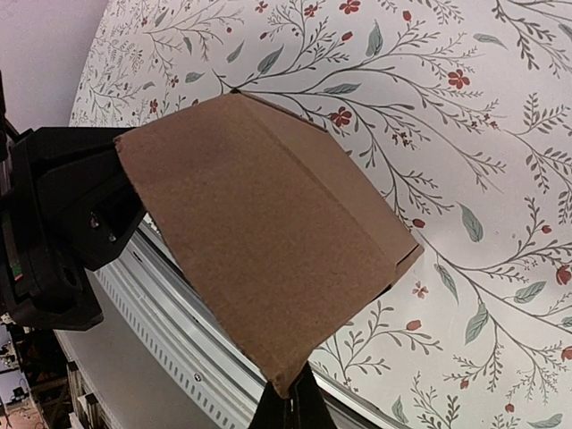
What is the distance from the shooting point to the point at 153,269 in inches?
13.52

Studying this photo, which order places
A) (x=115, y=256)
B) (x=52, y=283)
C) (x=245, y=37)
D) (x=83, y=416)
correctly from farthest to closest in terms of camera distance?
(x=83, y=416) > (x=245, y=37) > (x=115, y=256) > (x=52, y=283)

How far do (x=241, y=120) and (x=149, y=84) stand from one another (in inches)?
12.21

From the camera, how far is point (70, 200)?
0.095 meters

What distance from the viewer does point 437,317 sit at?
17.9 centimetres

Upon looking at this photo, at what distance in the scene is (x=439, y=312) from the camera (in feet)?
0.585

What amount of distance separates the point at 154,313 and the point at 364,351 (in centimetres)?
26.7

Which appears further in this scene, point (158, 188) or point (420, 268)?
point (420, 268)

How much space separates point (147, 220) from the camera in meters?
0.346

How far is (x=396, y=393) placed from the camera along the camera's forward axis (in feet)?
0.633

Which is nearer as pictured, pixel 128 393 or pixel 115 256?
pixel 115 256

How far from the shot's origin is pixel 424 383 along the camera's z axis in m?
0.181

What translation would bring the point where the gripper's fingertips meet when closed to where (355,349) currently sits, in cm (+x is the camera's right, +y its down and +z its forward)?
(5.0, 5.1, 11.8)

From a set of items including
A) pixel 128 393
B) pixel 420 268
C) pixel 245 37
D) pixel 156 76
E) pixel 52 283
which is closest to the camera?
pixel 52 283

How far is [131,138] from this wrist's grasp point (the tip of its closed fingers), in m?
0.096

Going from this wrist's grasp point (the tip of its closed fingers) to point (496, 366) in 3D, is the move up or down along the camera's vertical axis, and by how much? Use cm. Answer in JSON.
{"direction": "down", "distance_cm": 5.2}

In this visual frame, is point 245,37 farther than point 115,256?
Yes

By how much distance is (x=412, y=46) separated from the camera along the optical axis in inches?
7.08

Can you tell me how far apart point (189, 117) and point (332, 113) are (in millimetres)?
135

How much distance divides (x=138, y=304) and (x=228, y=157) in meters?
0.350

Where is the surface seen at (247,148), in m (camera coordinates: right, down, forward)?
(-0.014, -0.022, 0.103)

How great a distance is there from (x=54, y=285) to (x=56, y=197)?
0.108 ft

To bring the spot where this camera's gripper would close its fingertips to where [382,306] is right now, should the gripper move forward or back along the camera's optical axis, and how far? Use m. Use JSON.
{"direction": "forward", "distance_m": 0.107}

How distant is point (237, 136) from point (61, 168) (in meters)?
0.073

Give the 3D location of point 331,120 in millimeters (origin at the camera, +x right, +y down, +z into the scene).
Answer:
(32, -68, 216)

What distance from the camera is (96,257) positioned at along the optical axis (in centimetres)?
12.4

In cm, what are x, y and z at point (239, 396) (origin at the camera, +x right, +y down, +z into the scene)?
(-1.2, 4.7, 6.8)
